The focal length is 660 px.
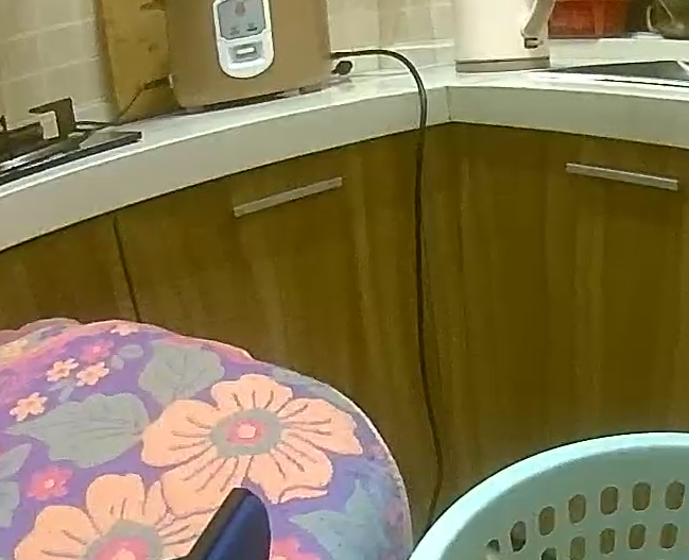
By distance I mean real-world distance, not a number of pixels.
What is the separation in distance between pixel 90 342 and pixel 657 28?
116.5cm

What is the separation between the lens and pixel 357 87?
86.5cm

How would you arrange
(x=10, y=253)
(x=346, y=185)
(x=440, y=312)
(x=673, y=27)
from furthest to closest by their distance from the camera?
(x=673, y=27) → (x=440, y=312) → (x=346, y=185) → (x=10, y=253)

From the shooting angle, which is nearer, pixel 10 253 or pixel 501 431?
pixel 10 253

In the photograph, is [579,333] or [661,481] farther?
[579,333]

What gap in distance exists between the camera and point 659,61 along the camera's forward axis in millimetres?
1009

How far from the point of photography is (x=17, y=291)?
1.941 ft

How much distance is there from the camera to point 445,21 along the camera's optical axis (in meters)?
1.264

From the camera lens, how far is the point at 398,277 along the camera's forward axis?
85.7 centimetres

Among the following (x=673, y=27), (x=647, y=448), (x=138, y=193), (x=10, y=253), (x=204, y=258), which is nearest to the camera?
(x=647, y=448)

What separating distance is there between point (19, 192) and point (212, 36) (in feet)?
1.413

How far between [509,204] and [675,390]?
309 mm

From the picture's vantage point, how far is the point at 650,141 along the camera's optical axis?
0.592m

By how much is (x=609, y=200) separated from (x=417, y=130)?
0.854 ft

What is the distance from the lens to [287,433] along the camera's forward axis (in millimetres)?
311

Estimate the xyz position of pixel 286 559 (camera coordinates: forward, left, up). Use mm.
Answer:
(231, 26, -103)

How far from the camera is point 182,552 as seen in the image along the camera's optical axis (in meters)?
0.245

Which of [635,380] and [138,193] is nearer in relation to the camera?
[138,193]

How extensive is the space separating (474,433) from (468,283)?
0.813 feet

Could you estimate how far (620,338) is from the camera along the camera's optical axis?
0.713 meters

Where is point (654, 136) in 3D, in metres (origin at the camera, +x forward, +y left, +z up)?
(0.583, -0.299, 0.148)

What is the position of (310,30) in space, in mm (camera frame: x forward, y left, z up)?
(935, 64, 372)

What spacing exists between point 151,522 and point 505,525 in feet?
0.595
